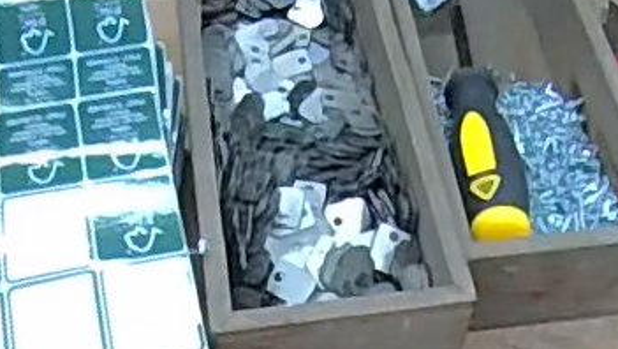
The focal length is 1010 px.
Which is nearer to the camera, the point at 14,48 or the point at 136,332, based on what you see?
the point at 136,332

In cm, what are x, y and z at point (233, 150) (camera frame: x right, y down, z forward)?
(-3.5, -1.1, 46.4)

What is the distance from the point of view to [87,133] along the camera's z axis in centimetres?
43.3

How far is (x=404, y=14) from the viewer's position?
0.492 m

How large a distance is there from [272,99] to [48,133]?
0.395 ft

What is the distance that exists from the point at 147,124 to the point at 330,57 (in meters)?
0.128

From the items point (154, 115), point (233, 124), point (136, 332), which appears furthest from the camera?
point (233, 124)

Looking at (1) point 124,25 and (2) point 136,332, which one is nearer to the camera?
(2) point 136,332

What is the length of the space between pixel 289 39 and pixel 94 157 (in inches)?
6.01

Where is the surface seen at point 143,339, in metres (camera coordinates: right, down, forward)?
(-0.059, 0.059, 0.366)

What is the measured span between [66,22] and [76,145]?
67 mm

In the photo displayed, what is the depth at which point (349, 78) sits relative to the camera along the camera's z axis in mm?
515

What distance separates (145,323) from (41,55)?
15.1 centimetres

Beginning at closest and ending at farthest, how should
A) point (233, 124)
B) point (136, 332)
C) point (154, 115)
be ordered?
point (136, 332) < point (154, 115) < point (233, 124)

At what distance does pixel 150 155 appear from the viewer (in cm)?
42.8

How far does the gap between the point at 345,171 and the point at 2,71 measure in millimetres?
160

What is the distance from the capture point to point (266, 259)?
419 mm

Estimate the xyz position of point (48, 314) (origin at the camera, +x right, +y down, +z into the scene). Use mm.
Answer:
(-95, 51, 373)

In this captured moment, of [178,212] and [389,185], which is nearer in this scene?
[178,212]

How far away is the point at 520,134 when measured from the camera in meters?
0.506

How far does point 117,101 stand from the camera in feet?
1.450

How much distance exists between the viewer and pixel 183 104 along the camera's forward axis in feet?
1.462

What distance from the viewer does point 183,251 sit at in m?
0.388
